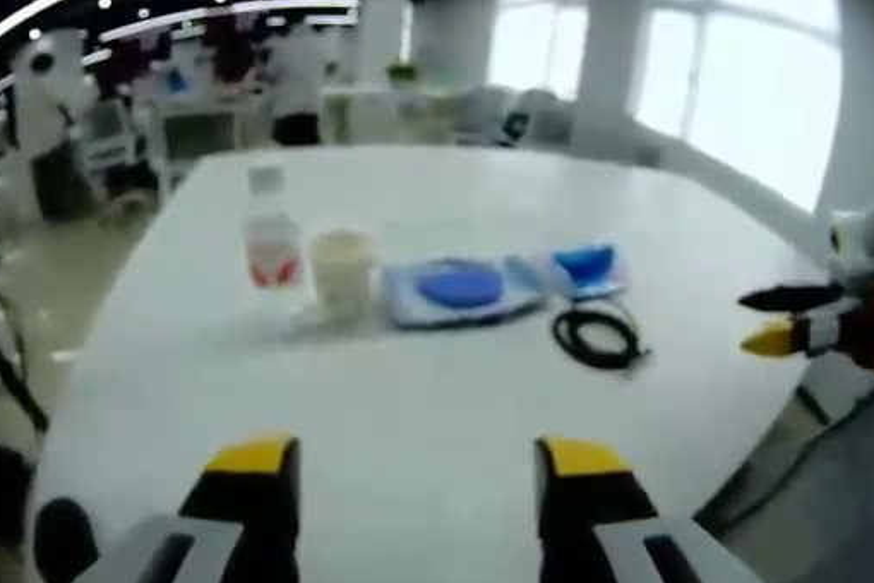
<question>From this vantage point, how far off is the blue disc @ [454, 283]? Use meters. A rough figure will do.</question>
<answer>Approx. 0.45 m.</answer>
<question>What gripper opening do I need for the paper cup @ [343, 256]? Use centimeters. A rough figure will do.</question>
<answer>Approx. 6 cm.</answer>
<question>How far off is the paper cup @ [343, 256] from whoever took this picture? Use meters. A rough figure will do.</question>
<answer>Approx. 0.36 m.</answer>
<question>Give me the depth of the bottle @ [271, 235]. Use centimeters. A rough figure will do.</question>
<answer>Approx. 30 cm.</answer>
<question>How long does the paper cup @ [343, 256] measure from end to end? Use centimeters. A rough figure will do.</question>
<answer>Approx. 10 cm.</answer>
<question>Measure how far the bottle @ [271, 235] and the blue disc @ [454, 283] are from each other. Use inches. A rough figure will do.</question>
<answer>Approx. 9 in.</answer>
